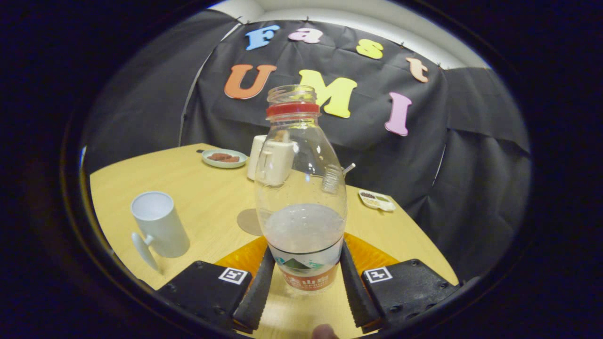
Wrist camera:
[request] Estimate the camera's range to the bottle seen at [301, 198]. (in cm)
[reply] 8.5 cm.
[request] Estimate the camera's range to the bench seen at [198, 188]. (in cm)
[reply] 37.6 cm.
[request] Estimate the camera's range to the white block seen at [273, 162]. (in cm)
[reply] 8.6 cm.
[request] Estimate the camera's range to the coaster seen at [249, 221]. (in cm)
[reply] 31.8 cm.
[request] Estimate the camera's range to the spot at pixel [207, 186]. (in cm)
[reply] 39.9 cm.
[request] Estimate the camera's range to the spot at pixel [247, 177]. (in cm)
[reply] 52.4 cm.
